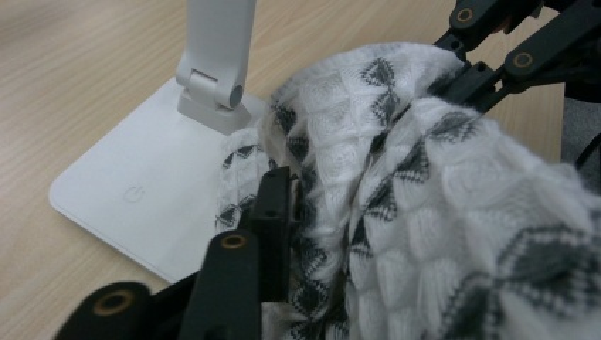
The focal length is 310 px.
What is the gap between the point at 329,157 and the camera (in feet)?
0.267

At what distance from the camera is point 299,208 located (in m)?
0.088

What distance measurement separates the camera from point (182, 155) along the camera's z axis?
0.177m

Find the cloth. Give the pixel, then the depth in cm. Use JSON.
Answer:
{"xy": [425, 213], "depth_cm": 5.9}

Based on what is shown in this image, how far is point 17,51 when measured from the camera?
236 millimetres

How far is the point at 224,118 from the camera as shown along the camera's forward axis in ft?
0.590

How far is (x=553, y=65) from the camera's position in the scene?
0.098m

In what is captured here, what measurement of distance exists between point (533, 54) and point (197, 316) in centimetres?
11.8

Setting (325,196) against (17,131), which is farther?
(17,131)

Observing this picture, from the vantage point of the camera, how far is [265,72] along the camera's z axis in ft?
0.816

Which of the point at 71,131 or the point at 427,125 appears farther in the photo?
the point at 71,131

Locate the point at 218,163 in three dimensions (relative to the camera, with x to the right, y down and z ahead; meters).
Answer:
(-0.046, -0.003, 0.176)

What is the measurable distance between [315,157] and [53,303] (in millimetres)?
147

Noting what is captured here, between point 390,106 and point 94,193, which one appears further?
point 94,193

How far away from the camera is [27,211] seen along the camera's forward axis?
0.541 ft

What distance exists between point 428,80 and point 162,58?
0.226 meters

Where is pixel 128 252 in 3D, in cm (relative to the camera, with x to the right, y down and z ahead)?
(-8.1, 4.0, 14.5)
